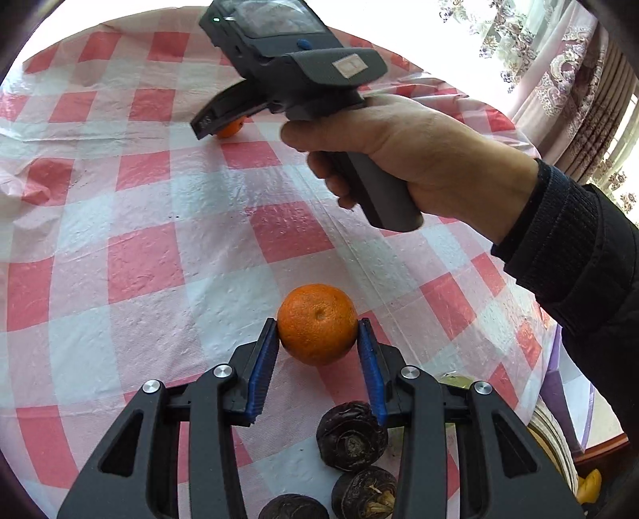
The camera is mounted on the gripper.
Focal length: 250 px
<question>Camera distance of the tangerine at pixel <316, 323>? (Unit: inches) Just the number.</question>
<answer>4.2</answer>
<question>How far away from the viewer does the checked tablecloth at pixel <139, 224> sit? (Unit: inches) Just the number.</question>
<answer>5.8</answer>
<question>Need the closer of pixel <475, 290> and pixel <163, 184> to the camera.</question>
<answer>pixel <163, 184></answer>
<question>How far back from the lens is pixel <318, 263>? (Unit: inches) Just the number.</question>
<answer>7.1</answer>
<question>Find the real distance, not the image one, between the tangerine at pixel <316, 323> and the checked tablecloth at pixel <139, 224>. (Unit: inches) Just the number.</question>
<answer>5.9</answer>
